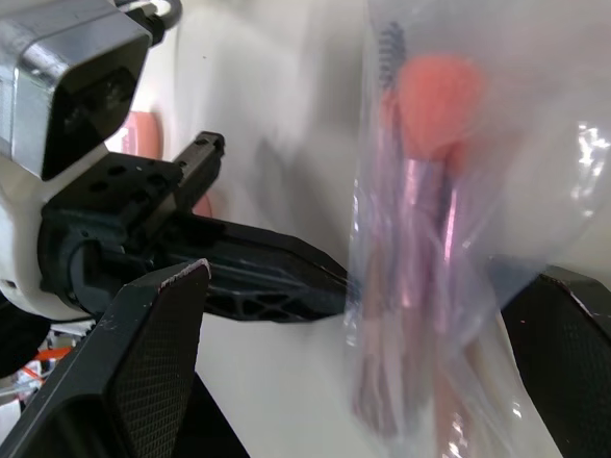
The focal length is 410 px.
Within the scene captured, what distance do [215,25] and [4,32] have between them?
7.46 inches

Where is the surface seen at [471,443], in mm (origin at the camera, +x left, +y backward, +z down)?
(-43, -102, 55)

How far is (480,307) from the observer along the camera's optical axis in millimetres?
89

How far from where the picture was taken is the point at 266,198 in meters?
0.211

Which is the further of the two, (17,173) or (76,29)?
(17,173)

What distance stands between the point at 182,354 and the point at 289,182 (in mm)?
123

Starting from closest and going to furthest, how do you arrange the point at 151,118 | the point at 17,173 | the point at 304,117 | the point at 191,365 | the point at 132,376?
the point at 132,376 < the point at 191,365 < the point at 17,173 < the point at 304,117 < the point at 151,118

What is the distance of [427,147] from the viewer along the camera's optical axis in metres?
0.096

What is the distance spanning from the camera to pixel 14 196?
12.5 centimetres

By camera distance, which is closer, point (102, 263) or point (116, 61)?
point (116, 61)

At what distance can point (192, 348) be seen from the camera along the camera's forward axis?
0.088 metres

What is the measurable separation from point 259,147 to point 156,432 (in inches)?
6.62

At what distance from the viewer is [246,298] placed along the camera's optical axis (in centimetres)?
13.0

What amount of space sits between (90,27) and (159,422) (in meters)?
0.090

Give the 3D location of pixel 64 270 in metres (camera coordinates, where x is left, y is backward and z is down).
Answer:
(0.080, -0.135, 0.014)

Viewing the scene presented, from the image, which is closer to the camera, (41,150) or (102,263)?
(41,150)

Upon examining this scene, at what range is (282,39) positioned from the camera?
19.7cm

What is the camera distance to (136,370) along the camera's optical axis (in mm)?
61

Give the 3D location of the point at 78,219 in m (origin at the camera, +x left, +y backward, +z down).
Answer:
(0.071, -0.128, -0.003)

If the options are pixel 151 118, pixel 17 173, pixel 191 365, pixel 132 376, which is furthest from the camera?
pixel 151 118

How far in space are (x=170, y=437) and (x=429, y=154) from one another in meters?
0.080

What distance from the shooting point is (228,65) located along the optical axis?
9.65 inches

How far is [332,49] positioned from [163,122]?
220 mm
